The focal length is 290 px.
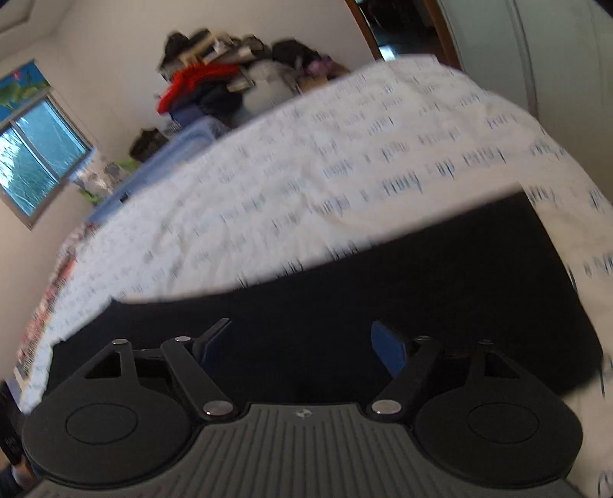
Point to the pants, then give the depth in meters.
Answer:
(383,291), 0.178 meters

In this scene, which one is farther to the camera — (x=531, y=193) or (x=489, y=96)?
(x=489, y=96)

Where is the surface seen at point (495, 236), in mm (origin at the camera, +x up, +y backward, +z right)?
(13, -155, 123)

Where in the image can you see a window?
[35,153]

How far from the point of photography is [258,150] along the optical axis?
18.93 inches

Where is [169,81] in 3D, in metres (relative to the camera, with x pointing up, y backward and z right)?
(1.433, -1.823, -1.098)

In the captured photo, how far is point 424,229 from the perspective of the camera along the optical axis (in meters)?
0.19

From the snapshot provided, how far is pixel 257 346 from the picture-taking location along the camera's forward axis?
0.21m

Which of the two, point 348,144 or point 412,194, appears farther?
point 348,144

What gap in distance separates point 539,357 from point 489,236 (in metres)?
0.09

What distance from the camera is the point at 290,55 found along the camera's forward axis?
5.830ft

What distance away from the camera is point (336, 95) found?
474 mm

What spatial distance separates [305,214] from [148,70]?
9.384ft

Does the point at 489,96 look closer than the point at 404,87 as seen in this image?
Yes

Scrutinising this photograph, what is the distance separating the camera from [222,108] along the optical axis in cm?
171.2

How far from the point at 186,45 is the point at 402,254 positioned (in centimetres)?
237.4

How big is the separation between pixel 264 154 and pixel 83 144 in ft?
9.61

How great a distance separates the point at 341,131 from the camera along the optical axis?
1.186 feet

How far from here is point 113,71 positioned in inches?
76.40
